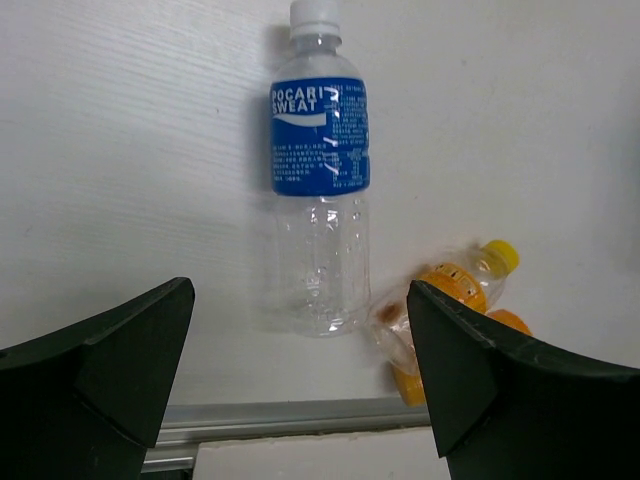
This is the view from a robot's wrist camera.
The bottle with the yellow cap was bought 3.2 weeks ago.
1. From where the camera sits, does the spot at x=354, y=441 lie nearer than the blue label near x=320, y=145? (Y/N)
N
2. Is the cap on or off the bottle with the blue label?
The cap is on the bottle.
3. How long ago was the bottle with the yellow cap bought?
3.2 weeks ago
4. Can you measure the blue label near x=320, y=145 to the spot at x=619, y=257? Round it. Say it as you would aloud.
forty-four centimetres
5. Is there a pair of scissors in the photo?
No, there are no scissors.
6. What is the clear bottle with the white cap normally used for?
Holding a drink
